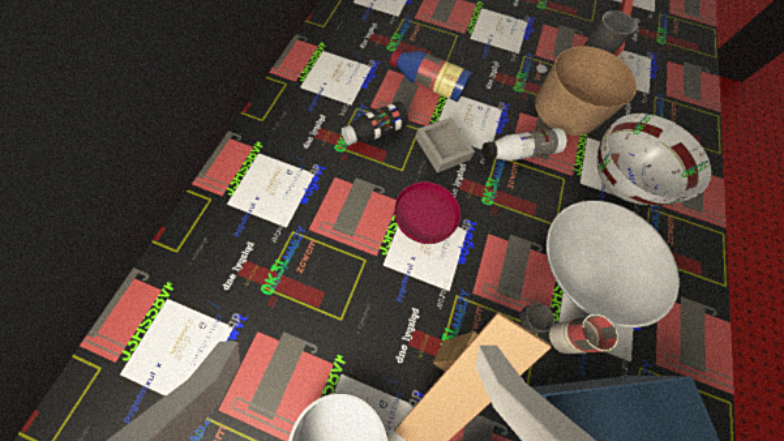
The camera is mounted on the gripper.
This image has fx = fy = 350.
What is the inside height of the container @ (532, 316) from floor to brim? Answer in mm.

17 mm

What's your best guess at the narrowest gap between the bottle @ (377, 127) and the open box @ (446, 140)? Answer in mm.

20 mm

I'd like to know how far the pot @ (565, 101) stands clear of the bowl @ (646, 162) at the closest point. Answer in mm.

21 mm

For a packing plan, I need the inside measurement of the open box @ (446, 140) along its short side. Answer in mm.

50 mm

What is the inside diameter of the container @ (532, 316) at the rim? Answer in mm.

36 mm

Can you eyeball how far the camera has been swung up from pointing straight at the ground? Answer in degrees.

24 deg

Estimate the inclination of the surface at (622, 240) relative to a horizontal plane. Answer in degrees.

31 deg

